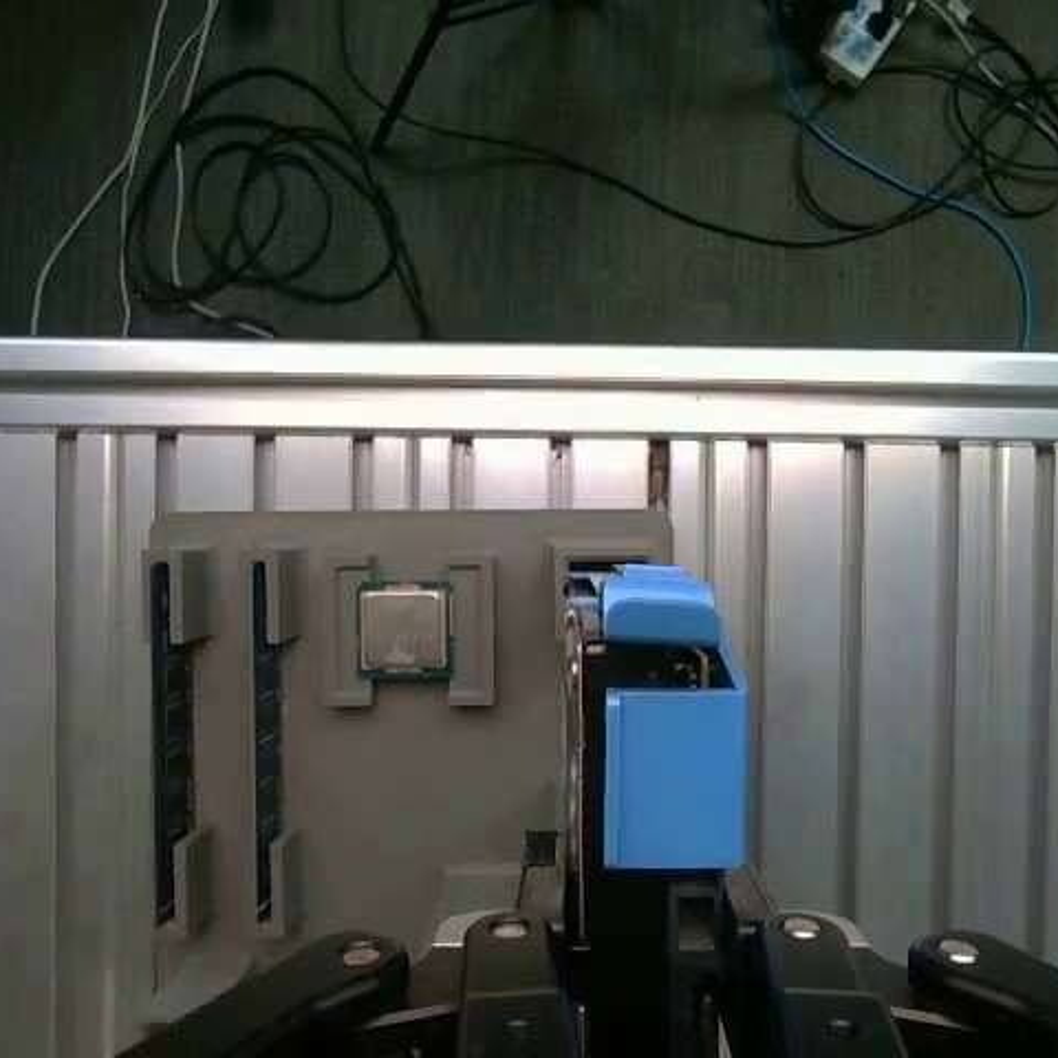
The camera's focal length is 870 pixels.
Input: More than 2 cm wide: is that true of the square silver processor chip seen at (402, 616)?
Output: yes
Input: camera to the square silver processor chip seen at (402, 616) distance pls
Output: 0.331 m
